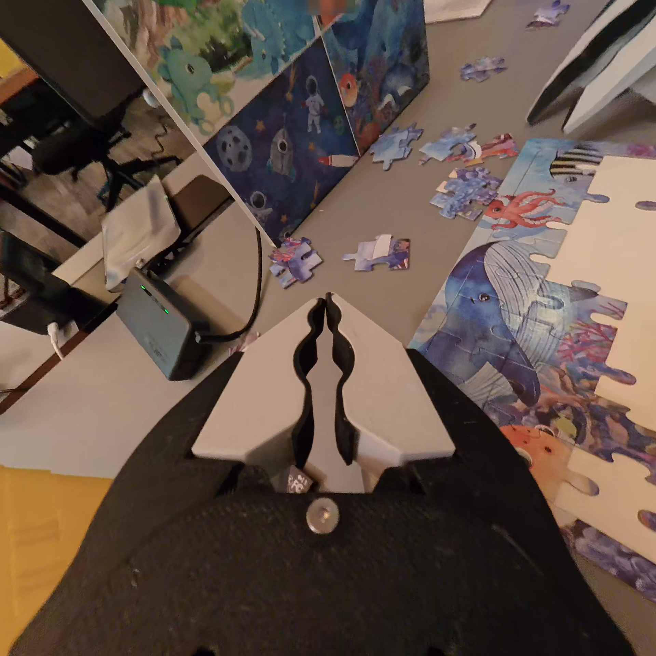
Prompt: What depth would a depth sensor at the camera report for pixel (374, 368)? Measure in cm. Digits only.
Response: 8.9

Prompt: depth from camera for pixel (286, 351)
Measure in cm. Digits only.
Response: 9.6

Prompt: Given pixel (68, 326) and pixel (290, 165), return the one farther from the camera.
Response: pixel (68, 326)

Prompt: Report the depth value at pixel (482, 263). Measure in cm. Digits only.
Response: 22.0

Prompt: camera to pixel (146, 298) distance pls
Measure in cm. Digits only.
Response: 26.3

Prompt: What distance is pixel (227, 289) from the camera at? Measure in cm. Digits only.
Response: 28.9

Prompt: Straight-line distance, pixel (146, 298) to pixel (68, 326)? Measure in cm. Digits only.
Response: 16.6

